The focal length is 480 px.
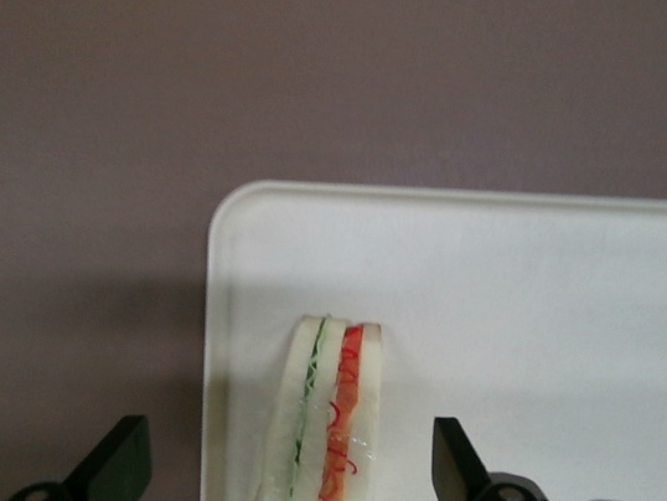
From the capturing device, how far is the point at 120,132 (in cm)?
28.5

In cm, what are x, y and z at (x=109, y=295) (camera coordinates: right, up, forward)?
(-13.4, -2.7, 28.5)

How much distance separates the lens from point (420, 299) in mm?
284

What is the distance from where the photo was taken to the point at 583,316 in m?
0.285

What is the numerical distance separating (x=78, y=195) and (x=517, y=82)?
0.268m

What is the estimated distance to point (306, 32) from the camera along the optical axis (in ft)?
0.938

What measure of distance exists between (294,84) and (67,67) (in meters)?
0.134

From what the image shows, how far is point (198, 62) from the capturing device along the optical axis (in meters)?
0.286

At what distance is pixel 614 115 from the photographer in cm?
28.7

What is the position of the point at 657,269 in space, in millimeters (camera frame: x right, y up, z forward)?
(193, -12, 285)

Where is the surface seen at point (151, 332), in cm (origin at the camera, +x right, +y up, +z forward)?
(-10.9, -5.0, 28.5)

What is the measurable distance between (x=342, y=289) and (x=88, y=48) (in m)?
0.206

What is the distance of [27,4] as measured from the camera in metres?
0.285

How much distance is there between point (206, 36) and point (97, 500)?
0.254 metres

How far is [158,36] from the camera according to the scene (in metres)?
0.286

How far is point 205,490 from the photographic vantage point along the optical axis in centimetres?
28.0

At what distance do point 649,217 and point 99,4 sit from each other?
13.68 inches

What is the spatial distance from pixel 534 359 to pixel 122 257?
254 millimetres
